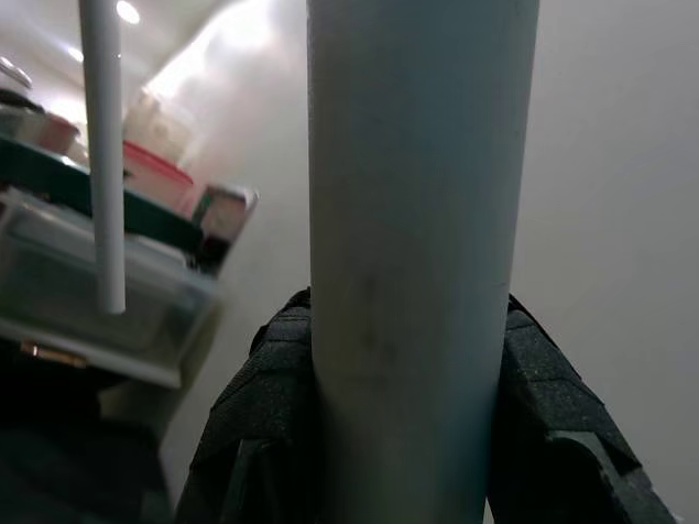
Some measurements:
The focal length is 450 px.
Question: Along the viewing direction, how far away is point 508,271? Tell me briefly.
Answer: About 6.3 centimetres.

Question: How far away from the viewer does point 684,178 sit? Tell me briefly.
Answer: 24.4 centimetres from the camera.

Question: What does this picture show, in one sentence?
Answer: A gripper with dark fingers is around a thick, pale cylindrical post, with a thin white rod and blurry stored items off to the left.

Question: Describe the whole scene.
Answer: A thick, pale cylinder stands between two black, textured gripper fingers, in front of a plain light wall. To the left, a thinner white rod hangs down in front of blurry containers and other items. Bright lights shine near the top left.

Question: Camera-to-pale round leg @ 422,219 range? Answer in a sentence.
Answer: The pale round leg @ 422,219 sits about 5.7 centimetres away.

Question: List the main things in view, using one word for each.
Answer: Cylinder, gripper, rod, wall, containers, lights

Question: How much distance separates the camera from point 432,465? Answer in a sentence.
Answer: The depth is 6.5 centimetres.

